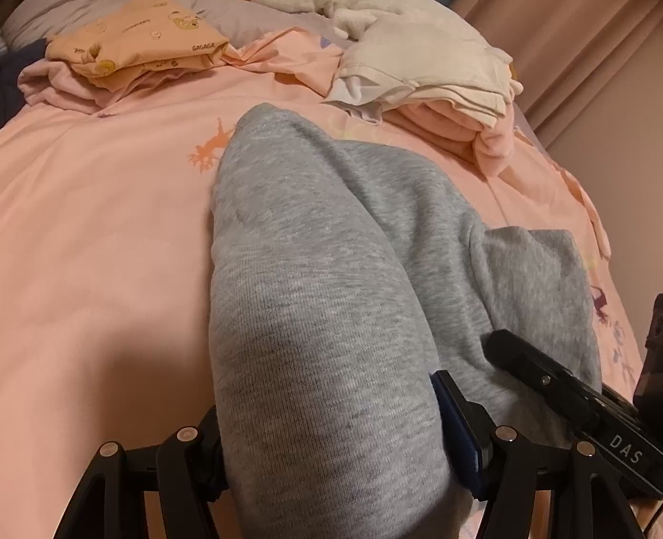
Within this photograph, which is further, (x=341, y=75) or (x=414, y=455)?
(x=341, y=75)

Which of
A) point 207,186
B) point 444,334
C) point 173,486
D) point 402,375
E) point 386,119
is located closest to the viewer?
point 173,486

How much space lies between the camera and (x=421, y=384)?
0.270 feet

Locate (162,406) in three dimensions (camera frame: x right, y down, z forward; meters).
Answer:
(-0.076, 0.058, 0.106)

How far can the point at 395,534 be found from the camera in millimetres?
51

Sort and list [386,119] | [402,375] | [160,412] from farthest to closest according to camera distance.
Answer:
[386,119] → [160,412] → [402,375]

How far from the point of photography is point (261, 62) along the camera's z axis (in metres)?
0.323

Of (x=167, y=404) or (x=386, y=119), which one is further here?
(x=386, y=119)

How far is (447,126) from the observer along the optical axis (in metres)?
0.373

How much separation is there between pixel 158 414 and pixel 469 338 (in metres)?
0.152

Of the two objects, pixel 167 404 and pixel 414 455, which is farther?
pixel 167 404

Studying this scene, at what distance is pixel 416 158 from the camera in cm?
17.2

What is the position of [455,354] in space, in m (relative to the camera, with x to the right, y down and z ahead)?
(0.060, 0.040, 0.129)

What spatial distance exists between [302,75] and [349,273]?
0.352 meters

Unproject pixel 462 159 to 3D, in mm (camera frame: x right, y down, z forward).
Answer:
(208, -183, 423)

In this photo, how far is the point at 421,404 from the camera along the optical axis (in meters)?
0.077

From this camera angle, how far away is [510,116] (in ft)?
1.100

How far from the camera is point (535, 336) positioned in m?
0.128

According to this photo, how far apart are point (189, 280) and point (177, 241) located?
0.027m

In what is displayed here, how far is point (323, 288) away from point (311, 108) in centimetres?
28.7

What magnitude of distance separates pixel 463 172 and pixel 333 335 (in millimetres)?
402

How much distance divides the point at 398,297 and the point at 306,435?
57 millimetres

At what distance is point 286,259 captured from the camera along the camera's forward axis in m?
0.095
